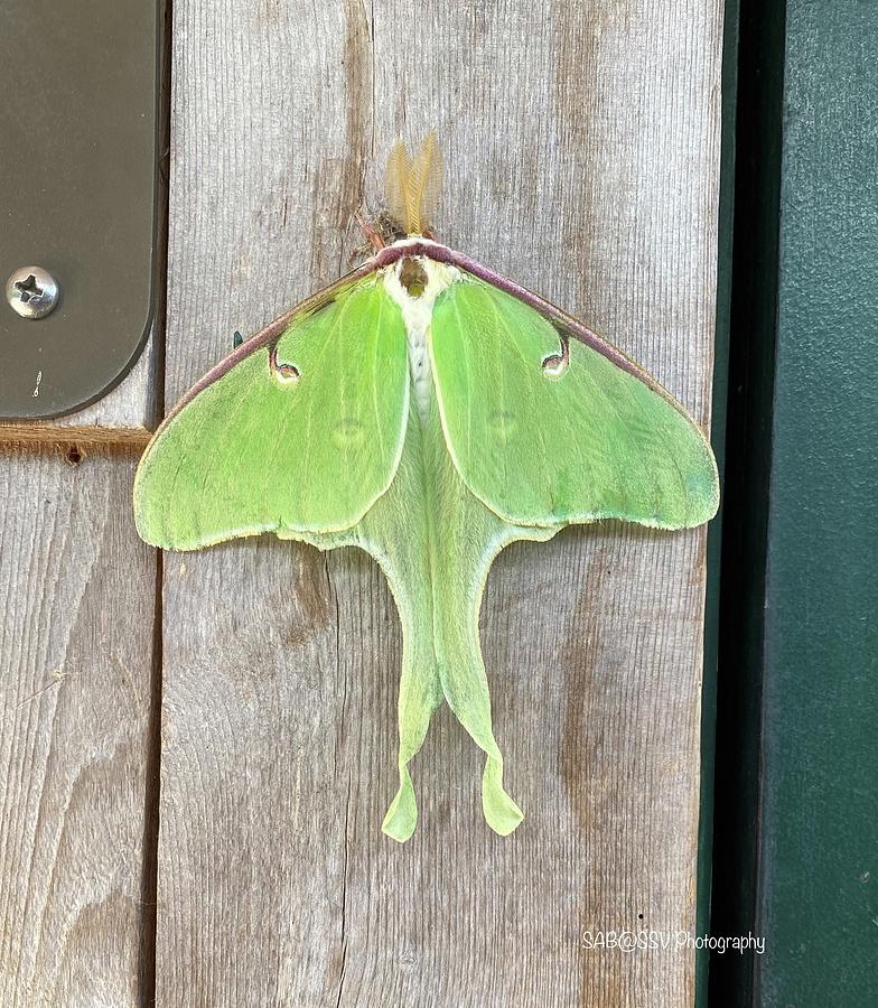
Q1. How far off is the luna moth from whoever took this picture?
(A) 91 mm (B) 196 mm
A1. B

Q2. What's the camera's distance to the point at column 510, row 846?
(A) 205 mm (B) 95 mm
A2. A

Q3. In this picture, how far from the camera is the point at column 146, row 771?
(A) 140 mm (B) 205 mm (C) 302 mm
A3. B

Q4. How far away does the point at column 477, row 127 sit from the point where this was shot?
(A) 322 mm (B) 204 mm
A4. B

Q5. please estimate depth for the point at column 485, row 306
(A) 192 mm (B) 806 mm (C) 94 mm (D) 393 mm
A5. A

